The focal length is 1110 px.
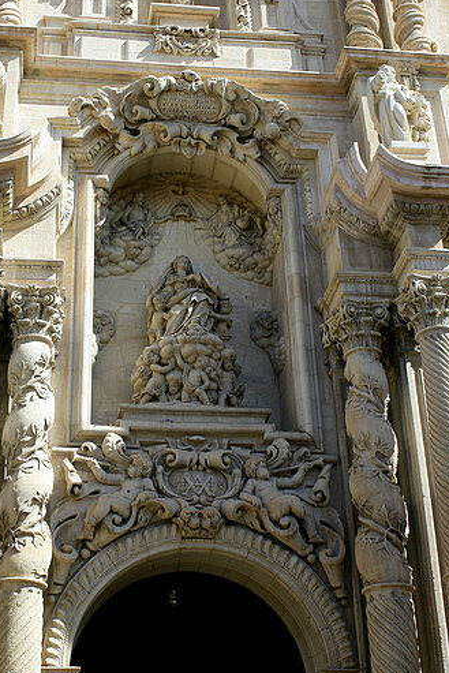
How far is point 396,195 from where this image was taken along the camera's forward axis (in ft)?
44.9

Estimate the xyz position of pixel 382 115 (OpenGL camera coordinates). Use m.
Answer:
(2.07, 2.91, -14.78)

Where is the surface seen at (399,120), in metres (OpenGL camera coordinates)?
(2.27, 2.82, -14.66)

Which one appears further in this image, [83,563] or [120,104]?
[120,104]

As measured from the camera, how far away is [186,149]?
15259 millimetres

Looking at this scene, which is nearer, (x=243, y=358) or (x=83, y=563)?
(x=83, y=563)

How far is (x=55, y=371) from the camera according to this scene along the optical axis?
1342cm

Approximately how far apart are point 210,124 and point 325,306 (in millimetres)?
3102

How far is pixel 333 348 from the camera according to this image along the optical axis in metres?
14.0

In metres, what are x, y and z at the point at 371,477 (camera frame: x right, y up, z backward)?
(1.65, -1.58, -12.65)

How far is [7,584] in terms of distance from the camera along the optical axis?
1152 cm

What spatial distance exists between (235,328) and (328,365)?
151cm

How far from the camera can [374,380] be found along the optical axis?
43.4 ft

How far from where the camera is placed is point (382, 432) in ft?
42.4

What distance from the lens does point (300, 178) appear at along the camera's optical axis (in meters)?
15.2

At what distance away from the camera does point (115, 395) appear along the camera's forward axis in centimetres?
1423

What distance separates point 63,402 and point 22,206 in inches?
97.1

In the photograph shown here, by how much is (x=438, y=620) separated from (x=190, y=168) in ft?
23.0

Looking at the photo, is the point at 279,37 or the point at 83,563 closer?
the point at 83,563

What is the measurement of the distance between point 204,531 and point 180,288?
3.38m

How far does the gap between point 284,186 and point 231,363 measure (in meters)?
2.67
